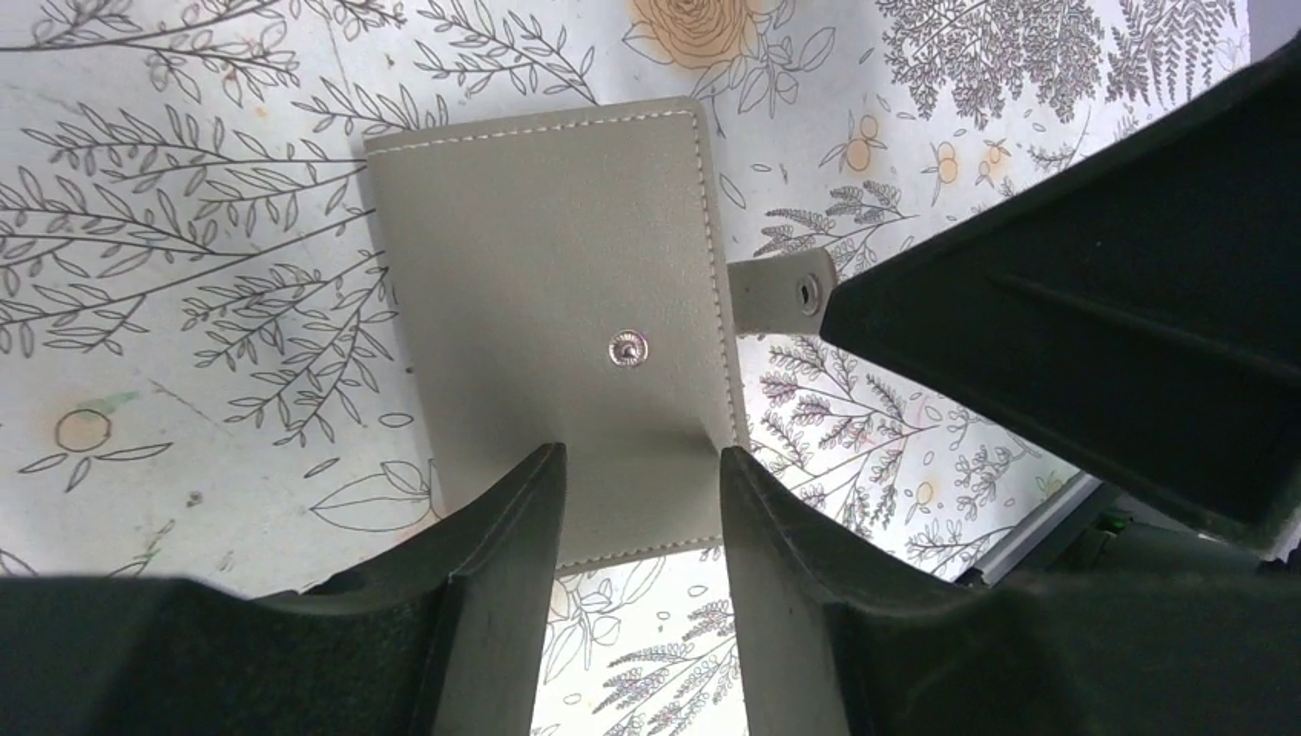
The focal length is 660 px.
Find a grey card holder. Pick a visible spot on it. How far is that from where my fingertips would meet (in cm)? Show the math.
Where the fingertips would meet: at (644, 458), depth ≈ 14.9 cm
Grey card holder: at (548, 213), depth ≈ 14.4 cm
Ahead = object depth - fingertip depth = 14.4 - 14.9 = -0.5 cm
Right of the fingertips ≈ -2.1 cm
Down from the fingertips ≈ -5.4 cm
Distance = sqrt(ahead^2 + right^2 + down^2) = sqrt((-0.5)^2 + (-2.1)^2 + (-5.4)^2) = 5.8 cm
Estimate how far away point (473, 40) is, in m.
0.16
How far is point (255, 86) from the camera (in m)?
0.14
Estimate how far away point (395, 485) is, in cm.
15.6
